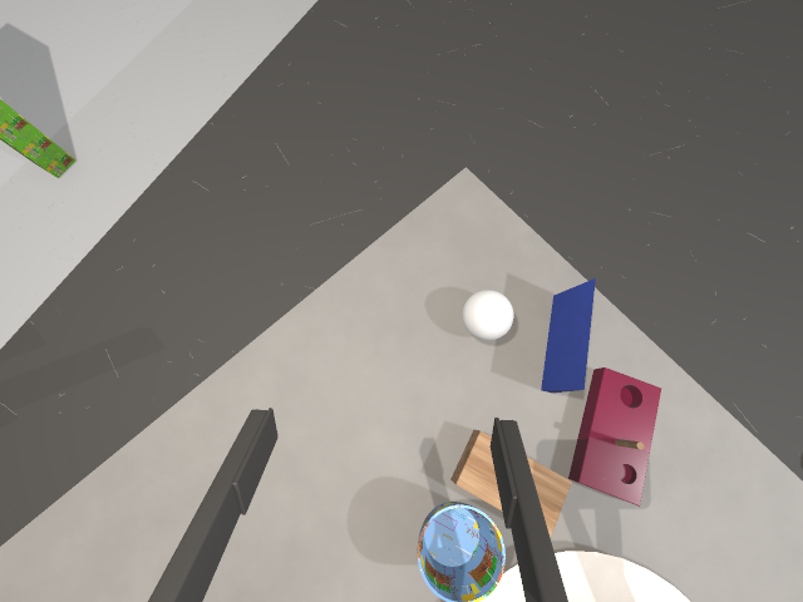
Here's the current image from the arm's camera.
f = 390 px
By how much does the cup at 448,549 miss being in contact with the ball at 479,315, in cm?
11.6 cm

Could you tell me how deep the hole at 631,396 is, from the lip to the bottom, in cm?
1.3 cm

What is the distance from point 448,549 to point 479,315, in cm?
16.8 cm

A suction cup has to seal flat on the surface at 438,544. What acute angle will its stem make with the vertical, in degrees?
0 deg

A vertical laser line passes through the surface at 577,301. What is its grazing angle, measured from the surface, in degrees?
10 deg

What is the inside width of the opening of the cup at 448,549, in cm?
5.2 cm

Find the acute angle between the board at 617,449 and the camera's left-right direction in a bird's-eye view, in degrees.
69 deg

